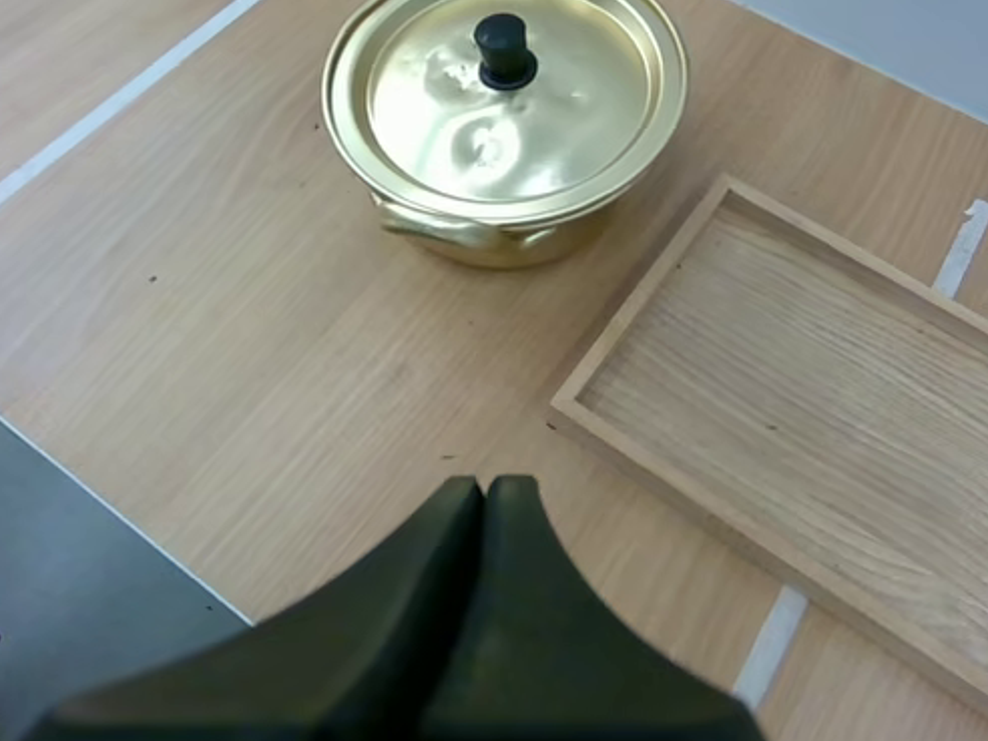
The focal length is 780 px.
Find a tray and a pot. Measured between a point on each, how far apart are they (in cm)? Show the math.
Tray: at (894, 412), depth ≈ 37.0 cm
Pot: at (507, 89), depth ≈ 35.9 cm
Gap in the image plane ≈ 23.7 cm
Depth gap = 37.0 − 35.9 = 1.1 cm
Total distance = √(gap in the image plane² + depth gap²) = √(23.7² + 1.1²) = 23.7 cm
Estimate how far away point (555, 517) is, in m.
0.347
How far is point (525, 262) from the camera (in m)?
0.395
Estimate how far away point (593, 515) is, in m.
0.347
